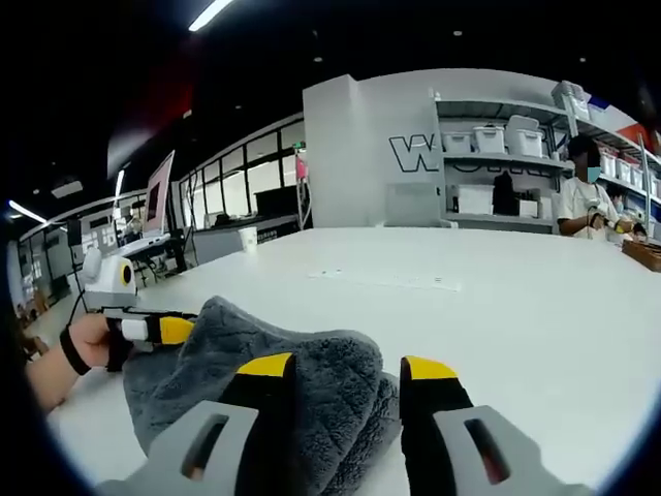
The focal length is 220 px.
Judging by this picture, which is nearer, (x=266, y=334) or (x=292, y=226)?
(x=266, y=334)

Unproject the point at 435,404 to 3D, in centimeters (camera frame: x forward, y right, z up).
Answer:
(5.9, 3.3, -5.2)

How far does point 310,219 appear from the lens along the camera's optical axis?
285.2cm

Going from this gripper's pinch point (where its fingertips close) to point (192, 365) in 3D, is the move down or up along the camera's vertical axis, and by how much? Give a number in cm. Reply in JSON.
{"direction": "down", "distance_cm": 2.9}

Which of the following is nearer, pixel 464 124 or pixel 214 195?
pixel 464 124

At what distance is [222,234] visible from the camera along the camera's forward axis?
7.148 ft

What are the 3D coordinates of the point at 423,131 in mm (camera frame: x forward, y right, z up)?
(2066, 934, 1433)

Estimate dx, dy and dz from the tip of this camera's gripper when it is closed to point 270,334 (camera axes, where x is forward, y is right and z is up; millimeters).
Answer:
(29, -68, -5)

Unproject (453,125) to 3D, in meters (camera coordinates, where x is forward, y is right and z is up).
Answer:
(1.842, 1.227, 1.447)

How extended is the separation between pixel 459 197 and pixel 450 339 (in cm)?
201.8

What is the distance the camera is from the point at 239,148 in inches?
153.06

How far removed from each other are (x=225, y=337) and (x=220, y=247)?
2474 mm

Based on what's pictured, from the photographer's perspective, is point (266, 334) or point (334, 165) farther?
point (334, 165)

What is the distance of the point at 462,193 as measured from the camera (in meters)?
1.806

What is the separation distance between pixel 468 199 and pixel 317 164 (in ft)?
6.024

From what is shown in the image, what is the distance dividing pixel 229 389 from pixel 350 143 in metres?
2.696

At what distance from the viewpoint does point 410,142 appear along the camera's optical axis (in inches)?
85.07

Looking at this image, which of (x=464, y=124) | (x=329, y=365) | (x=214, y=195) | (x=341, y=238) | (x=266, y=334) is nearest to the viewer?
(x=329, y=365)

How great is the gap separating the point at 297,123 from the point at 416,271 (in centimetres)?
375.1

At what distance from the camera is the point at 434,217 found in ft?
7.224

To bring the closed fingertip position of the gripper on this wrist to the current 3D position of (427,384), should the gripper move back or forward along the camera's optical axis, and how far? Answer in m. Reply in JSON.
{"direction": "back", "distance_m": 0.055}

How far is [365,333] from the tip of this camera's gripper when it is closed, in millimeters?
123

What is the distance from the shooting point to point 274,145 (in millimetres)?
3539

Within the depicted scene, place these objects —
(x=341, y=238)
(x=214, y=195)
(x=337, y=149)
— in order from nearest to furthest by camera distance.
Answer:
(x=341, y=238) < (x=337, y=149) < (x=214, y=195)

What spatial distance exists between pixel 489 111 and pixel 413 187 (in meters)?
1.266

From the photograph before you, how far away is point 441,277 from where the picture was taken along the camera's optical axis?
1.224 ft

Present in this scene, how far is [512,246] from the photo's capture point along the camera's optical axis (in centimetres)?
50.6
